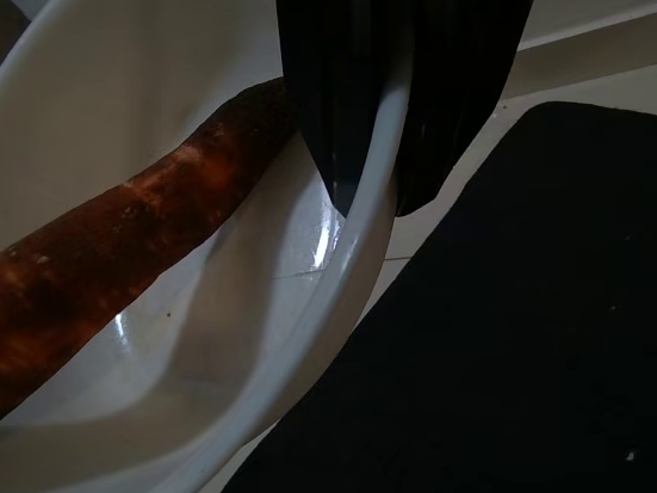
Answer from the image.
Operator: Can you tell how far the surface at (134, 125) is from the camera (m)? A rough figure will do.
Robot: 0.17 meters.
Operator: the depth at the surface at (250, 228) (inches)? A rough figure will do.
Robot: 5 inches.
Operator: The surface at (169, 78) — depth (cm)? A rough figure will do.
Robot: 16 centimeters.
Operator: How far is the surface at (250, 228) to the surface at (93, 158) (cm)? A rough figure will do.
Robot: 7 centimeters.
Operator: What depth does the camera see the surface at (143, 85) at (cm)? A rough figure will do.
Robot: 16 centimeters.
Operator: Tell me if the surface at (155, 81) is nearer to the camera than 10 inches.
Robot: Yes.
